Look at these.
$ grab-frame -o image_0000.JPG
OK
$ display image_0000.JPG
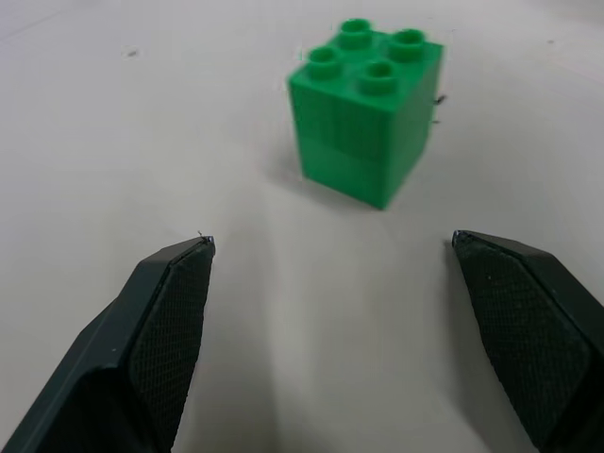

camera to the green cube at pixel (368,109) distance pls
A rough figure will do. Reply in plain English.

About 9 centimetres from the camera.

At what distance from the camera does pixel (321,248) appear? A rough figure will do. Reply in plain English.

Maybe 11 centimetres.

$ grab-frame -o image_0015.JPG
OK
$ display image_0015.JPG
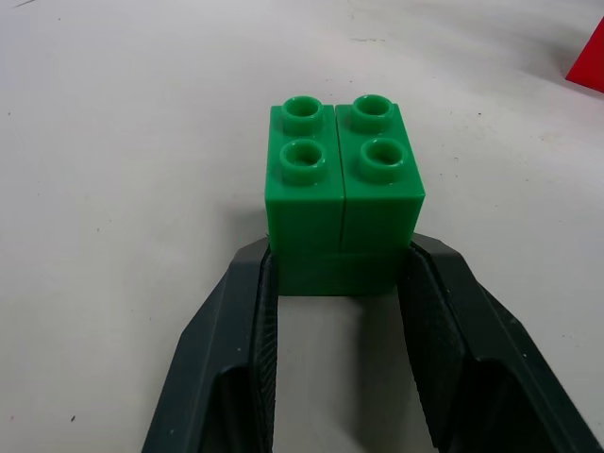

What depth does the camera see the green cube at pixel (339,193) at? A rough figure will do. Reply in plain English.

Depth: 8 centimetres.

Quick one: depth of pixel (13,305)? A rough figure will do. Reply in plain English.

Around 10 centimetres.

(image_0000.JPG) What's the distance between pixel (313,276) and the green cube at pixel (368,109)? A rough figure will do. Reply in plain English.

~5 centimetres

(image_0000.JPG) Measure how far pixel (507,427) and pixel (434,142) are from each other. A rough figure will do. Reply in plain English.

It's about 9 centimetres.

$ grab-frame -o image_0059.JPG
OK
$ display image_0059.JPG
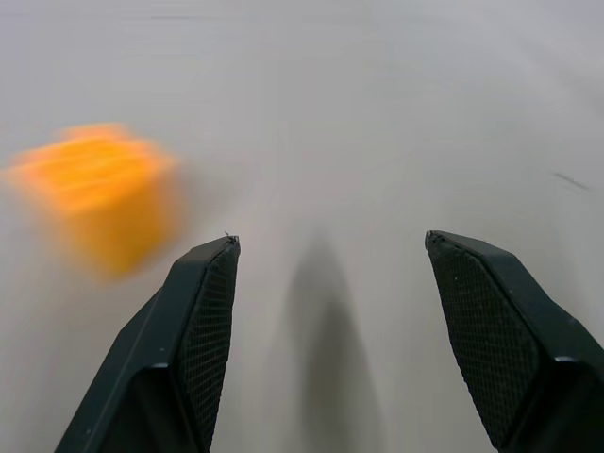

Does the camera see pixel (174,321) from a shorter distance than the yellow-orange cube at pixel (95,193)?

Yep

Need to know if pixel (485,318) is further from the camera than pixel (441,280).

Nope

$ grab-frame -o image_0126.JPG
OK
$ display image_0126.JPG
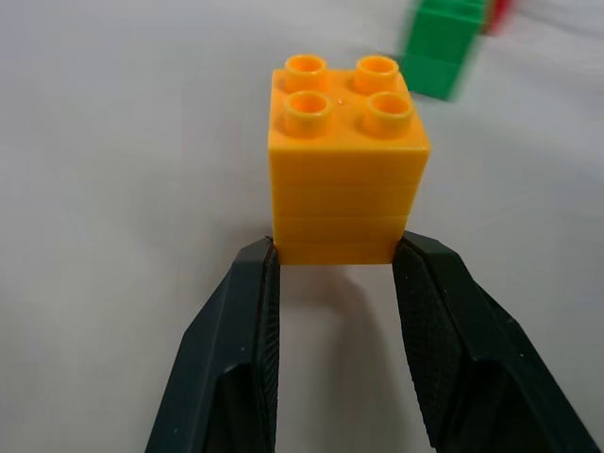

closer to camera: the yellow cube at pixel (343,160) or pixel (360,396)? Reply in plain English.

The yellow cube at pixel (343,160).

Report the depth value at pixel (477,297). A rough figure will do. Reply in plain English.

Its depth is about 7 centimetres.

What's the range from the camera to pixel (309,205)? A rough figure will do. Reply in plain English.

I'd say 9 centimetres.

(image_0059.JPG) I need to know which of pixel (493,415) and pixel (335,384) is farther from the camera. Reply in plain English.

The more distant is pixel (335,384).

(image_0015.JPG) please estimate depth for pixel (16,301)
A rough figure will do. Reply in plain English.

The depth is 10 centimetres.

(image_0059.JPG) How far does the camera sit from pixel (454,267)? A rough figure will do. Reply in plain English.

Somewhere near 9 centimetres.

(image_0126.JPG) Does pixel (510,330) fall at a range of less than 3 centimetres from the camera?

Nope

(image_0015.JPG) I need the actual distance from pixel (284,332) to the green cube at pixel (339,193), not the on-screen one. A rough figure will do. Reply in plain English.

I'd say 4 centimetres.

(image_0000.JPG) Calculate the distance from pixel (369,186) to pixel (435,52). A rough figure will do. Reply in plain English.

4 centimetres

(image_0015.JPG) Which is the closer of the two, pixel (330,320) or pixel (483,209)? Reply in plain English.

Pixel (330,320) is nearer the lens.

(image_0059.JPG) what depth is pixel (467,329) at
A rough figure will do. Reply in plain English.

Around 8 centimetres.

